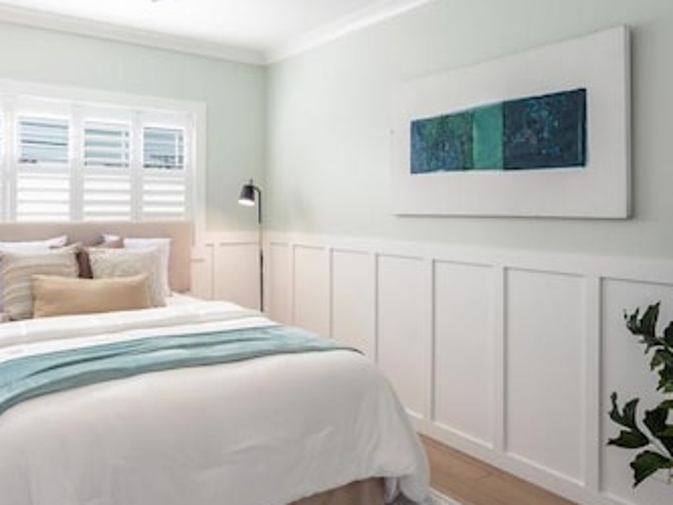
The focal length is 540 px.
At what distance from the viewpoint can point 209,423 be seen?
6.18 feet

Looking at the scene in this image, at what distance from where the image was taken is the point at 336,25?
378 centimetres

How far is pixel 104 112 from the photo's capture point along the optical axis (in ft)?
12.0

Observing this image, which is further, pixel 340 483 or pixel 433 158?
pixel 433 158

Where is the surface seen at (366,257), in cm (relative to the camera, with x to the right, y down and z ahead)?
(16, 1, 374)

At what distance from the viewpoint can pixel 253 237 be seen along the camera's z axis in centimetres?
456

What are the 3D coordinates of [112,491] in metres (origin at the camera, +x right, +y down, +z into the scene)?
(-0.71, 0.74, 1.65)

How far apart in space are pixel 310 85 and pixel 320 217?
103 cm

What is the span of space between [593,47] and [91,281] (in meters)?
2.73

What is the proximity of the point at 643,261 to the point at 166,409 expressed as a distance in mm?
2052

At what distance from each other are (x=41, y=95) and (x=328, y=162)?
6.91ft

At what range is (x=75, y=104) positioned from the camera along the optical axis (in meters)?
3.49

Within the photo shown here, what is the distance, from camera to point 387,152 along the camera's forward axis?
3.56 metres

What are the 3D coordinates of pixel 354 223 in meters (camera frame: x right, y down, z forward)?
(0.09, -0.22, 3.83)

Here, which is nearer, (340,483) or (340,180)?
(340,483)

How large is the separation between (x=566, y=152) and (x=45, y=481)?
2.53 meters

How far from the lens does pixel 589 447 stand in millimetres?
2782

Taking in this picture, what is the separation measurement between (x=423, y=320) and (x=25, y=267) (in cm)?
237

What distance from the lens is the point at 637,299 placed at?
2.60 m

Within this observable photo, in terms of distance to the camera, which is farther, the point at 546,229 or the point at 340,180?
the point at 340,180

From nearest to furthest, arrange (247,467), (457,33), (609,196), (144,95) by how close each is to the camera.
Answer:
(247,467)
(609,196)
(457,33)
(144,95)

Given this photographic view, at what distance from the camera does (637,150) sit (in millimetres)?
2565

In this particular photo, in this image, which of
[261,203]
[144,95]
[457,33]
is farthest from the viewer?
[261,203]
